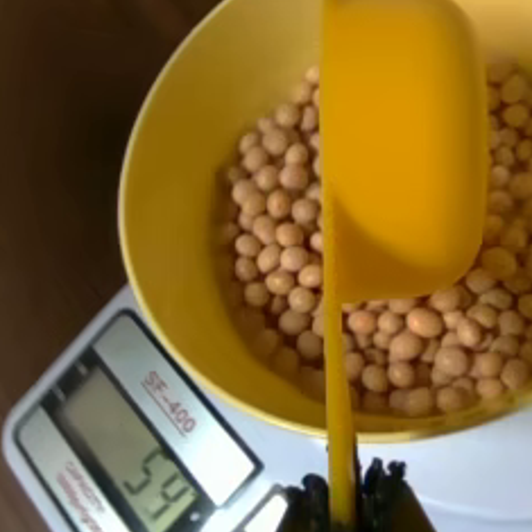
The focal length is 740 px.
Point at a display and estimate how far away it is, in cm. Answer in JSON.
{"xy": [148, 478], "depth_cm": 20.6}
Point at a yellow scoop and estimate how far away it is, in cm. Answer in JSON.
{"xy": [406, 109], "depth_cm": 12.5}
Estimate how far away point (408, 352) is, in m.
0.166
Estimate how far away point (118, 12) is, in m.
0.297
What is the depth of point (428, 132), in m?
0.125
